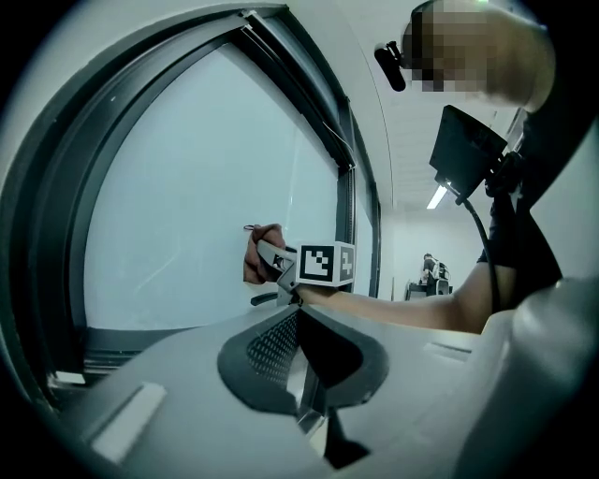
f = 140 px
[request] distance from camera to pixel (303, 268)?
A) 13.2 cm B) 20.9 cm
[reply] B) 20.9 cm
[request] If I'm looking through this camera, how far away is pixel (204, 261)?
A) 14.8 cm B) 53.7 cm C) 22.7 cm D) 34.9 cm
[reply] C) 22.7 cm
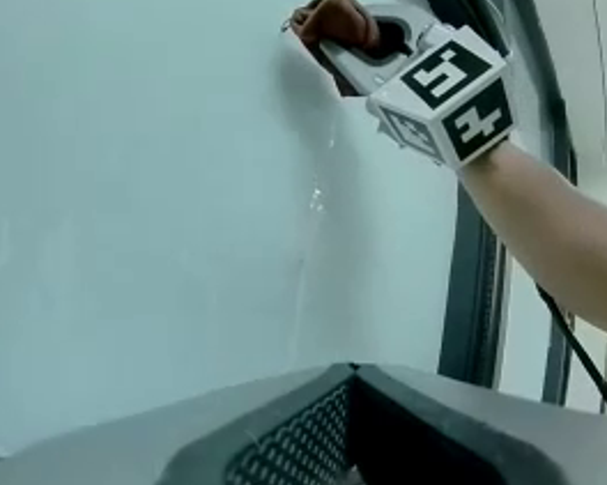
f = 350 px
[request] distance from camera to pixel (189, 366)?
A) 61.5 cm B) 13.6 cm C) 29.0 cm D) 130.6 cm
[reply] C) 29.0 cm
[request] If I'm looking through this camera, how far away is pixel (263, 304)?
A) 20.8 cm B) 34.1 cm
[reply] B) 34.1 cm
